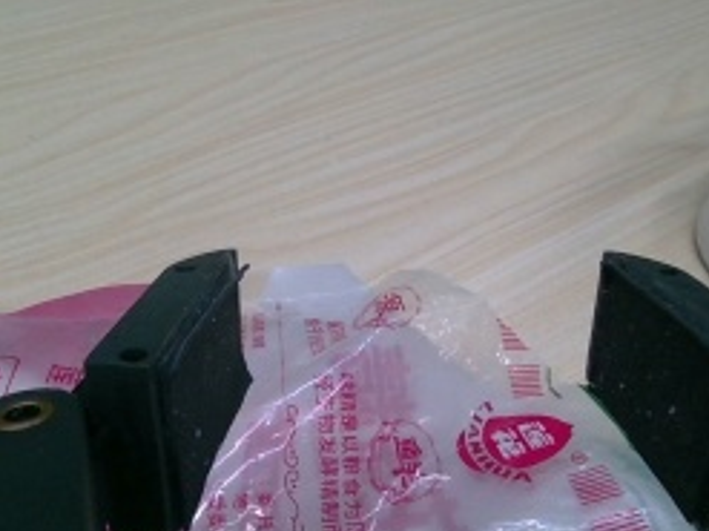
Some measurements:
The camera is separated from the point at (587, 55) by 34.4 centimeters.
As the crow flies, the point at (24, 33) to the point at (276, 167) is 16.8 centimeters.
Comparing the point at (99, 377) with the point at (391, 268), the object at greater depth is the point at (391, 268).
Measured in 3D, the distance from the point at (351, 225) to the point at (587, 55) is 19.2 centimeters.
